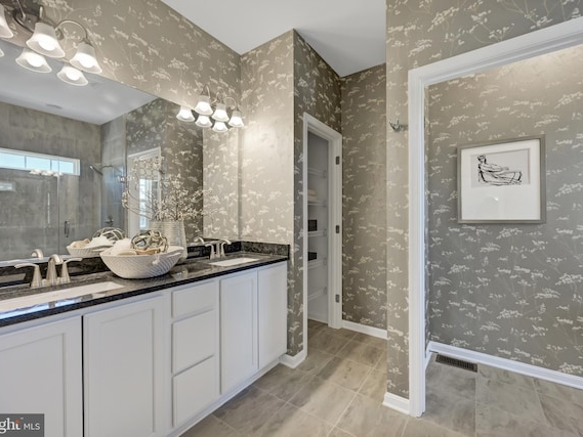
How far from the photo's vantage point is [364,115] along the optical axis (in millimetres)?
2682

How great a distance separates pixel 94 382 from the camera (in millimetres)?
1104

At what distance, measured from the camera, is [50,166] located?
147 cm

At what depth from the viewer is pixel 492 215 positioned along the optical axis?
79.6 inches

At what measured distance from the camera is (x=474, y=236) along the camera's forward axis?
2.11 metres

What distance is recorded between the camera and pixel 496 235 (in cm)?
203

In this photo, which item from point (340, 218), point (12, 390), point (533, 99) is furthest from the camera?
point (340, 218)

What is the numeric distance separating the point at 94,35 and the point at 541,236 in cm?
340

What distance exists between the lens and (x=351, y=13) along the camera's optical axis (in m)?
1.92

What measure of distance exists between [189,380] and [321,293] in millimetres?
1772

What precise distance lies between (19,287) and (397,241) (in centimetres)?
209

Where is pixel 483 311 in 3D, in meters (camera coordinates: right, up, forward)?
(1.66, -0.80, 2.09)

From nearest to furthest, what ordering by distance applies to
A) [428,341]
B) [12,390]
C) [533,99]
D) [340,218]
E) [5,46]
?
[12,390]
[5,46]
[533,99]
[428,341]
[340,218]

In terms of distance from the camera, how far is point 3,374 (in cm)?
91

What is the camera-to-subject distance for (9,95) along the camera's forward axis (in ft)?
4.48

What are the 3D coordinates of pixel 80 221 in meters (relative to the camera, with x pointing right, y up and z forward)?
(-1.27, -0.02, 1.56)

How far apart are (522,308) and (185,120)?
3137 mm

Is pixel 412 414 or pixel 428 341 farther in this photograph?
pixel 428 341

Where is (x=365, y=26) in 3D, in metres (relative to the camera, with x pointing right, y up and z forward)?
(0.62, 1.59, 2.04)

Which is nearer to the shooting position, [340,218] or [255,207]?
[255,207]

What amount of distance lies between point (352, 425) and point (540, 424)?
1147 millimetres

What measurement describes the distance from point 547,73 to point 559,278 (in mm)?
1567
